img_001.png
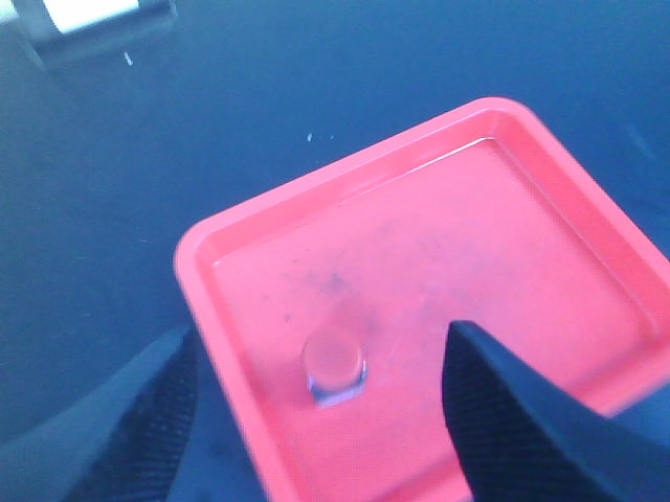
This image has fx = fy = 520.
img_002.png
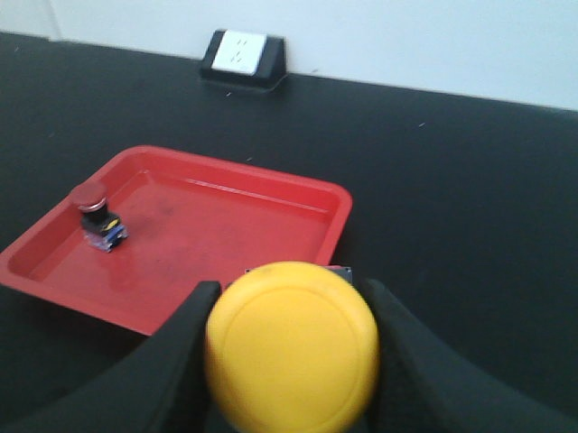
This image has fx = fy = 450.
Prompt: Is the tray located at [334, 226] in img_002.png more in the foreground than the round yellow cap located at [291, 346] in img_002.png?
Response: no

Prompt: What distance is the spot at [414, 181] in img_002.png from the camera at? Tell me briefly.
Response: 60.8 centimetres, roughly.

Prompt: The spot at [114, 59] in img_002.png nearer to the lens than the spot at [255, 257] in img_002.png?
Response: no

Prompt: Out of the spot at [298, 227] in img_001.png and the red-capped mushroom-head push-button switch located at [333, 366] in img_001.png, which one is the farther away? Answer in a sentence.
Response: I'd go with the spot at [298, 227] in img_001.png.

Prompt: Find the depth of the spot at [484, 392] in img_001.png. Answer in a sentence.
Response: It's roughly 9.6 centimetres from the lens.

